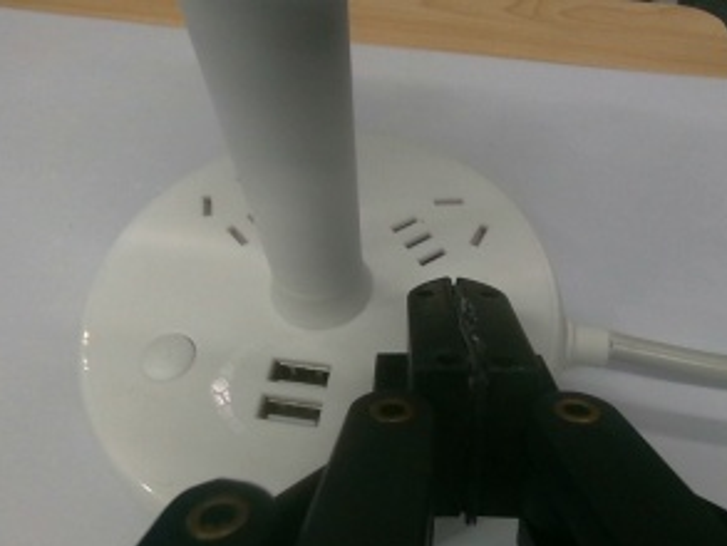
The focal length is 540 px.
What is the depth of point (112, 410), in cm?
11.6
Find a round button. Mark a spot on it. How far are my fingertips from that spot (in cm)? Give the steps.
Where the fingertips would meet: pixel (441, 328), depth: about 11.2 cm
Round button: pixel (167, 358), depth: about 12.3 cm
Forward = object depth - fingertip depth = 12.3 - 11.2 = 1.1 cm
Right of the fingertips: about -6.1 cm
Down from the fingertips: about 0.7 cm
Distance = sqrt(forward^2 + right^2 + down^2) = sqrt(1.1^2 + (-6.1)^2 + 0.7^2) = 6.2 cm
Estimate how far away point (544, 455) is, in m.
0.07
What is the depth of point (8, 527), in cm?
13.0
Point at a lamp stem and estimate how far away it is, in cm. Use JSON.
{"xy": [284, 150], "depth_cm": 8.7}
